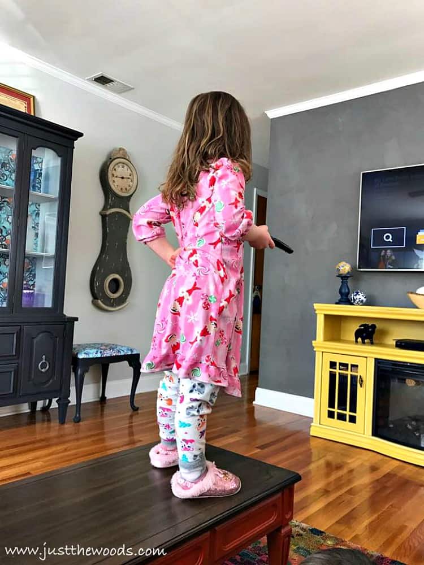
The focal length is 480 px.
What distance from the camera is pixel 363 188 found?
11.5 feet

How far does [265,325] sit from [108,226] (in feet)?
5.06

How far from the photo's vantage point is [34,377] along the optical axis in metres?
2.99

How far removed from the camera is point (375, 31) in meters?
2.85

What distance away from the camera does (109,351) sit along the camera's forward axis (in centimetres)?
338

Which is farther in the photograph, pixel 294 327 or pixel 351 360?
pixel 294 327

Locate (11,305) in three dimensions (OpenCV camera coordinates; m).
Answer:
(-1.22, 0.14, 2.93)

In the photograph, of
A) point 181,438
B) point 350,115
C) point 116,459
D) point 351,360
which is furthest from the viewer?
point 350,115

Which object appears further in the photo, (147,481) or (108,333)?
(108,333)

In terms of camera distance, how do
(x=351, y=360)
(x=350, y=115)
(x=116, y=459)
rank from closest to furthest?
(x=116, y=459) < (x=351, y=360) < (x=350, y=115)

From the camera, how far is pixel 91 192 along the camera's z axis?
382cm

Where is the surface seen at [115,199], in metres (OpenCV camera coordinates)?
(-0.80, -0.68, 3.94)

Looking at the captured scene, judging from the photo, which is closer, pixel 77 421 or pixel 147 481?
pixel 147 481

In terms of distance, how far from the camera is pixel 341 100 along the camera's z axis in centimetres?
372

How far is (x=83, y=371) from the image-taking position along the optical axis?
324 centimetres

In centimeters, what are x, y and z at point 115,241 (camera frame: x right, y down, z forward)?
(-80, -34, 397)

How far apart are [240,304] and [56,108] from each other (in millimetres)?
2843

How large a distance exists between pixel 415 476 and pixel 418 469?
136 mm

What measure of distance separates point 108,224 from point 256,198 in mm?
2183

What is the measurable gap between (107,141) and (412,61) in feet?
7.71

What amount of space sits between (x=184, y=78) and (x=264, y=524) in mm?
3173

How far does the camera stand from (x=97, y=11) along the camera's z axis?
278 centimetres

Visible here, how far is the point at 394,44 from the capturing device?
9.80ft
